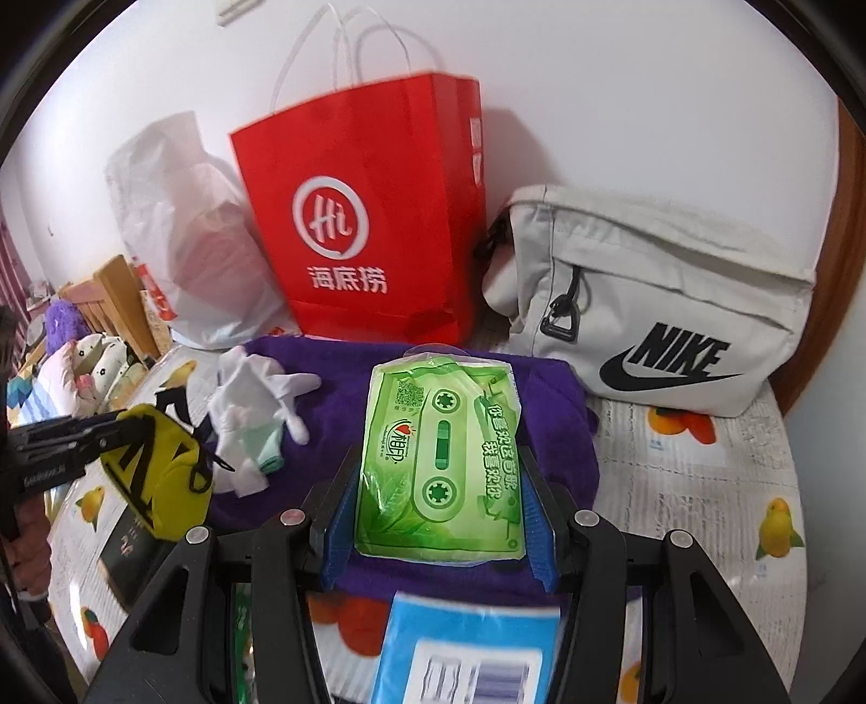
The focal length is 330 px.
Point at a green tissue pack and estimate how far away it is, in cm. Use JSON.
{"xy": [441, 461], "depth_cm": 10.0}
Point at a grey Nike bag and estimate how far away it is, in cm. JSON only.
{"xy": [650, 309], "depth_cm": 22.3}
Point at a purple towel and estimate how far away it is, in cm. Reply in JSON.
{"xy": [336, 412], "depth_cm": 31.0}
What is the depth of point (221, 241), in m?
0.318
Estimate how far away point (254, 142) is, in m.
0.232
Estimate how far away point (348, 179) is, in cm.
24.0
